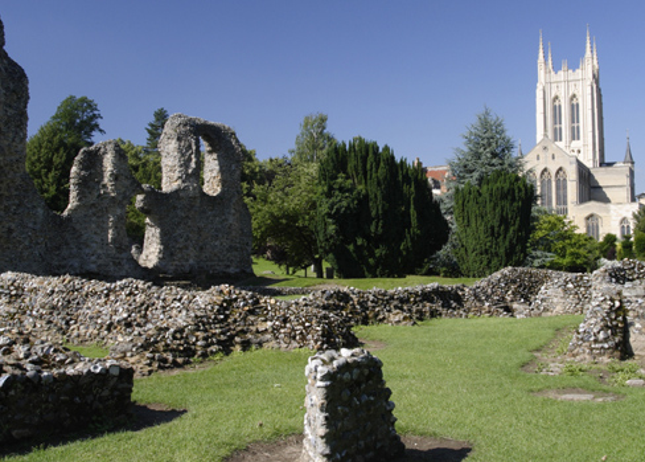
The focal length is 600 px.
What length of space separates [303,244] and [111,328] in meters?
23.8

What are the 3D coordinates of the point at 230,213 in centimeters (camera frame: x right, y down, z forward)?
(-425, -81, 2801)

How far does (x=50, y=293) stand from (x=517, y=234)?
21539 millimetres

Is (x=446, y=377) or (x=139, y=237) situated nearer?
(x=446, y=377)

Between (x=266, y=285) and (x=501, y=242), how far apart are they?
37.2ft

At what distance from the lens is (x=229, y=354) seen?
10392 mm

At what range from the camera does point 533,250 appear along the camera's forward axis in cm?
3312

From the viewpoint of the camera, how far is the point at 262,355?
33.1 feet

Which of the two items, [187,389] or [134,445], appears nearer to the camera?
[134,445]

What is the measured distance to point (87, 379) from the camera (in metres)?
6.07

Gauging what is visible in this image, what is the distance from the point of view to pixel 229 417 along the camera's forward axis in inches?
250

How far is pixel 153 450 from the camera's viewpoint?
5.33 meters

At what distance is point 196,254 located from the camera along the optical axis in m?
26.9

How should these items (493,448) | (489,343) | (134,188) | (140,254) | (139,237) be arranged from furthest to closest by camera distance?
(139,237) → (140,254) → (134,188) → (489,343) → (493,448)

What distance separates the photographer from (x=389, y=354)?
34.1 ft

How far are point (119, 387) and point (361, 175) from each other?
25625 millimetres

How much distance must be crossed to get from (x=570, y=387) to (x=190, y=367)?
18.0ft

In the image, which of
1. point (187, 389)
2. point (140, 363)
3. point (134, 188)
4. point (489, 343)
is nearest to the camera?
point (187, 389)

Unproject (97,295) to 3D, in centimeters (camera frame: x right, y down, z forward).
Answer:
(-477, 136, 1296)

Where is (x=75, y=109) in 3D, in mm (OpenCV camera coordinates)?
(-20142, -9957, 49370)

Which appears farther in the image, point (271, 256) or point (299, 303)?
point (271, 256)

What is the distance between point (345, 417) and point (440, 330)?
9047 millimetres

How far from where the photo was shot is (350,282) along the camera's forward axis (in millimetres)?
26372
